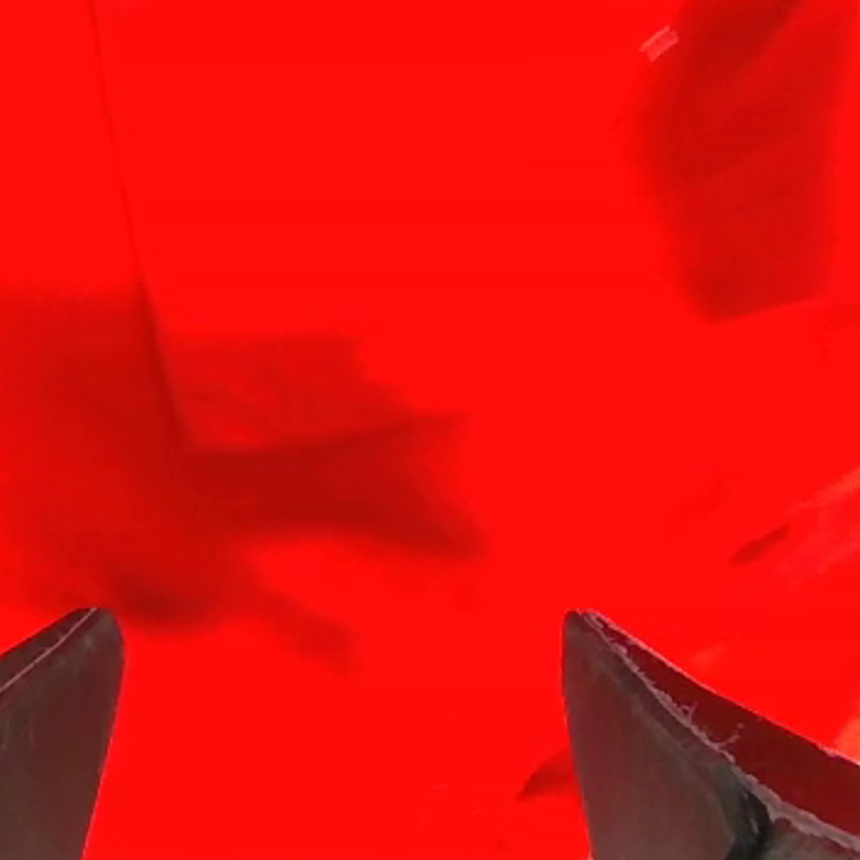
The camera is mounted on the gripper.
What's the range from the camera to the red cloth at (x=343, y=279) (millimetres)?
142 mm
